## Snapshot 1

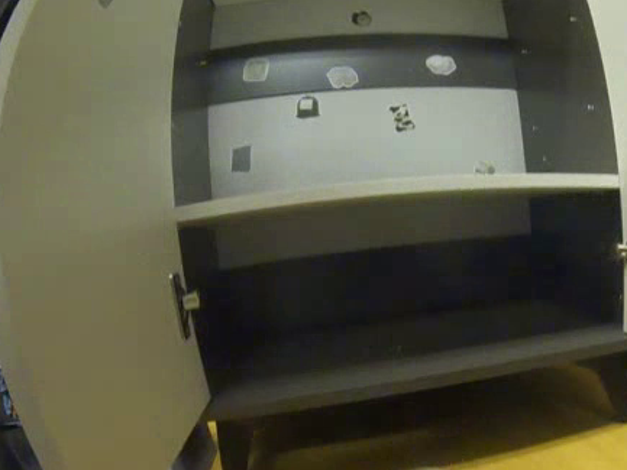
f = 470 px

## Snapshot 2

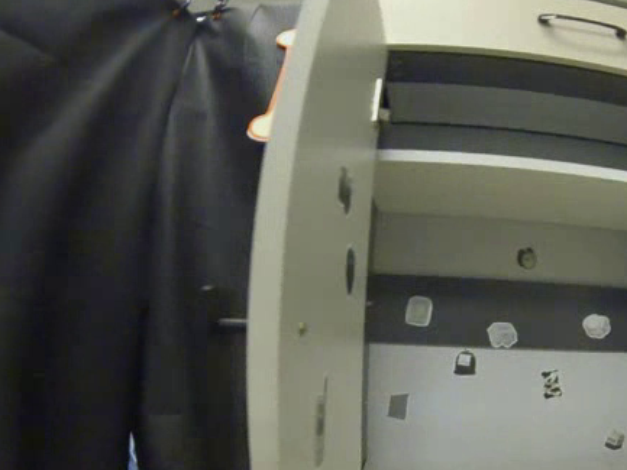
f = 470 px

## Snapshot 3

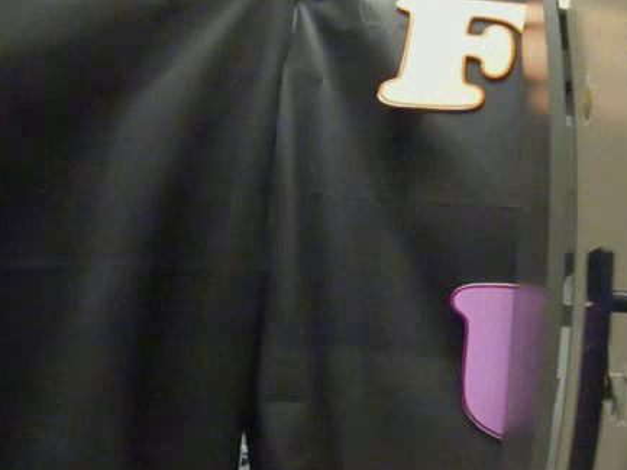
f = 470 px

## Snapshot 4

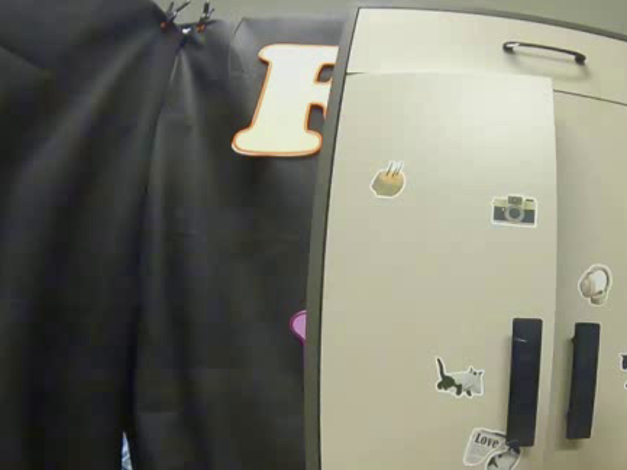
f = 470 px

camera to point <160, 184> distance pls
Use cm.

86.5 cm

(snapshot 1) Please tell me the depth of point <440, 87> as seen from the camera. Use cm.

68.1 cm

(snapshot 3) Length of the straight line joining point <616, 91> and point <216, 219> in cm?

50.4 cm

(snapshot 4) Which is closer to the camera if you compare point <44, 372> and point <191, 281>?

point <44, 372>

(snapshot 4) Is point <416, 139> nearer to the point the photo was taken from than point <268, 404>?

yep

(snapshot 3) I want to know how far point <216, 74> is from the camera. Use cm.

62.8 cm

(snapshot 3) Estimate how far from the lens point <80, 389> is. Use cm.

43.6 cm

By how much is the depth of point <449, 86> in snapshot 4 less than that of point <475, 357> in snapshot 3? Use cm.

19.9 cm

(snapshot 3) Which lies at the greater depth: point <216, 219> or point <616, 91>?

point <216, 219>

